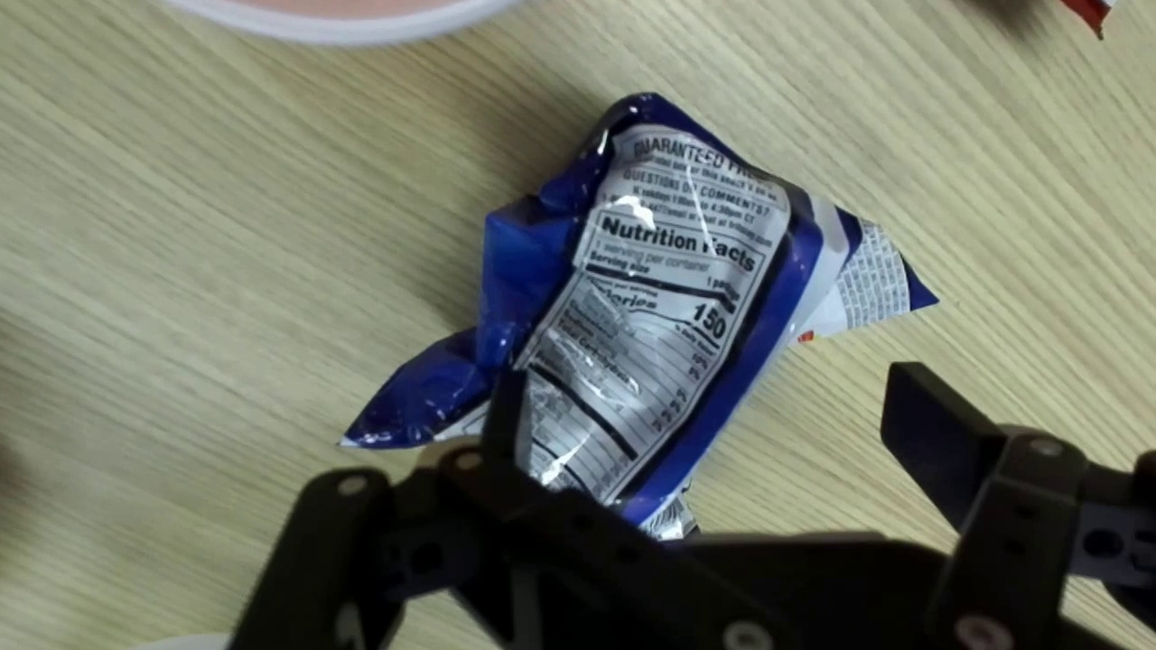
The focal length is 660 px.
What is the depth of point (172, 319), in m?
0.207
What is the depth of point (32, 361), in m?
0.207
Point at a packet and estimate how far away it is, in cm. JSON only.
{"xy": [672, 264], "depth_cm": 15.6}
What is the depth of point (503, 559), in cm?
10.0
